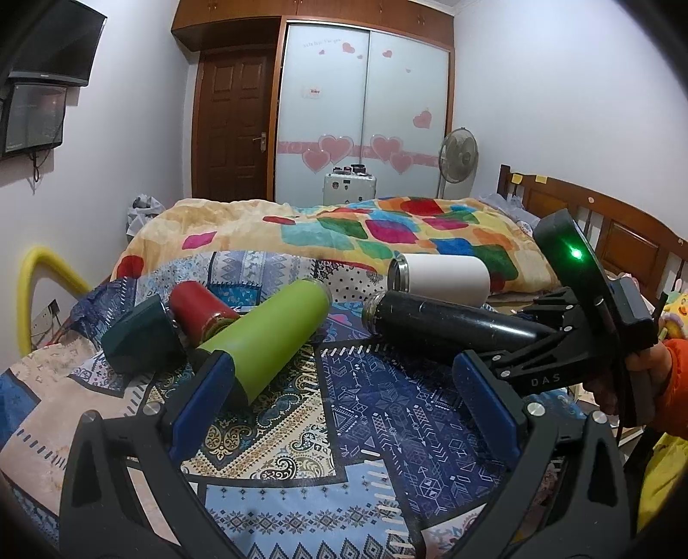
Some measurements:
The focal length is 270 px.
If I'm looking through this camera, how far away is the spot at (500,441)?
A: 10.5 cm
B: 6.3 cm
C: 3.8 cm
B
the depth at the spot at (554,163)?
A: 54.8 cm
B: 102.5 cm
B
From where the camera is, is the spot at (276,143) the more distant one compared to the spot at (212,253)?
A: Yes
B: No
A
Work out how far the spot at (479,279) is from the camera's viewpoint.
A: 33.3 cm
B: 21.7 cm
A
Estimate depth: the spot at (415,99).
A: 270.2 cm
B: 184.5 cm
B
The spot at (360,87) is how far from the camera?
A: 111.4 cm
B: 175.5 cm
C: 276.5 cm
B
